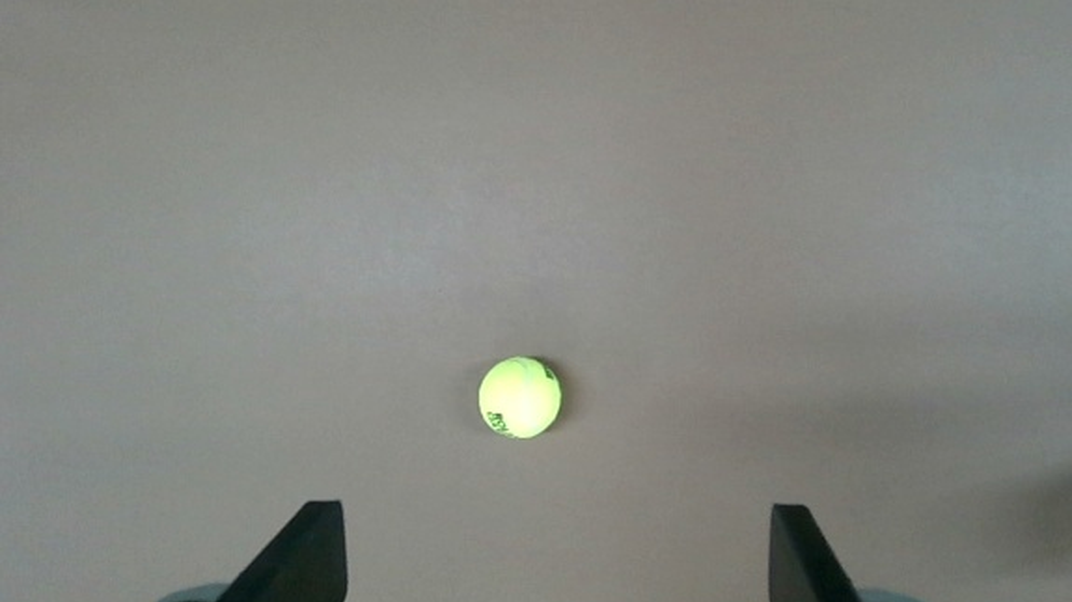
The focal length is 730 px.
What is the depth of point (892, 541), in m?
0.628
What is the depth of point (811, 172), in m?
0.628
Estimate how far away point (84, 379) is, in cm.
66.5
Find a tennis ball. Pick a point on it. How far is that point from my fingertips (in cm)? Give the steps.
Where the fingertips would meet: pixel (557, 545), depth ≈ 16.4 cm
Tennis ball: pixel (519, 390), depth ≈ 58.6 cm
Forward = object depth - fingertip depth = 58.6 - 16.4 = 42.2 cm
Right of the fingertips ≈ -5.7 cm
Down from the fingertips ≈ 3.3 cm
Distance = √(forward² + right² + down²) = √(42.2² + (-5.7)² + 3.3²) = 42.7 cm
